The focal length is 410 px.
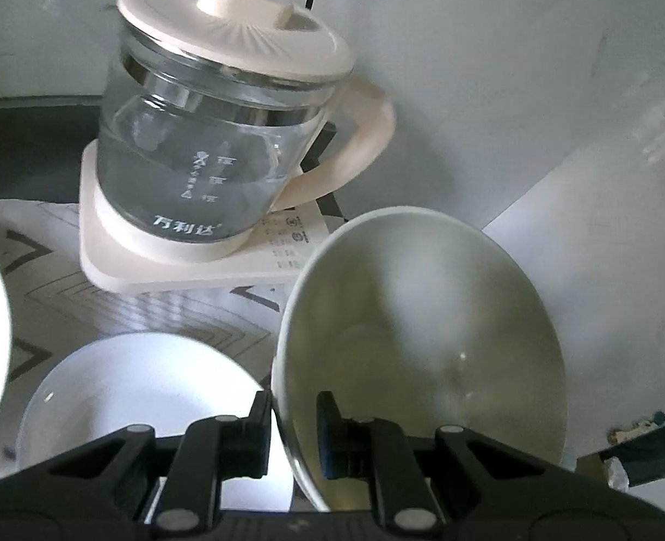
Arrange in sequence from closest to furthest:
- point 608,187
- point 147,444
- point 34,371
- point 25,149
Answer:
point 147,444
point 34,371
point 25,149
point 608,187

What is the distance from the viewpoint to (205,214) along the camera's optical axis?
0.24 m

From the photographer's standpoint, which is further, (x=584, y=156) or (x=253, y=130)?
(x=584, y=156)

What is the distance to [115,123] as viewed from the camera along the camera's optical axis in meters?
0.21

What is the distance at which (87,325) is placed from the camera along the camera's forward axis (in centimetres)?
24.3

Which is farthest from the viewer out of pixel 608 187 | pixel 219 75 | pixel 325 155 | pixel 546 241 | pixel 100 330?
pixel 546 241

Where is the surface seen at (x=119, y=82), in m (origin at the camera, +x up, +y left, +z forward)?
(0.112, 0.119, 0.194)

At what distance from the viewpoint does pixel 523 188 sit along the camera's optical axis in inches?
31.03

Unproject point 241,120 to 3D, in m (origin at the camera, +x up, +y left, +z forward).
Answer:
(0.079, 0.046, 0.200)

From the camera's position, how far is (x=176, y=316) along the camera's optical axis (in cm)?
28.3

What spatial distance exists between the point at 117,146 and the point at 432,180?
533 millimetres

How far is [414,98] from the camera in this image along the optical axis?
470 mm

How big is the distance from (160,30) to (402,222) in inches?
5.74

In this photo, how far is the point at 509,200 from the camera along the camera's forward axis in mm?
820

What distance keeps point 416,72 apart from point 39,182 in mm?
407

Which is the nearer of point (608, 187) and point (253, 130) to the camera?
point (253, 130)

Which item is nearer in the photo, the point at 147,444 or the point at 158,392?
the point at 147,444

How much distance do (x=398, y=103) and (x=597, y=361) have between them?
2.055 ft

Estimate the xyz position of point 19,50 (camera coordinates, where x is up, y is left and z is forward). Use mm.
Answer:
(193, 251, 226)

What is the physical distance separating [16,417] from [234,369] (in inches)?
6.01

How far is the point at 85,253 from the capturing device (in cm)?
25.2

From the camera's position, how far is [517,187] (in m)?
0.78

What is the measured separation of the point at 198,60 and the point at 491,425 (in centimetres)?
23.4
